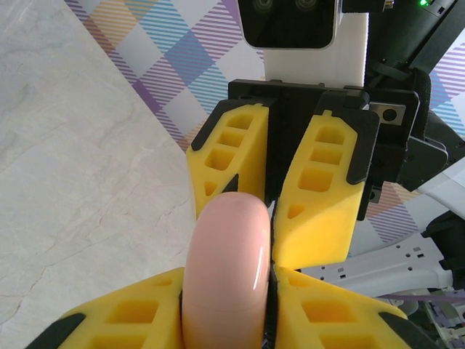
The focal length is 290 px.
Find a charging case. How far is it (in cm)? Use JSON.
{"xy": [227, 254], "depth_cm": 6.5}
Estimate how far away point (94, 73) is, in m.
0.55
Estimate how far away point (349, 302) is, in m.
0.07
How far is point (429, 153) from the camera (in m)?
0.21
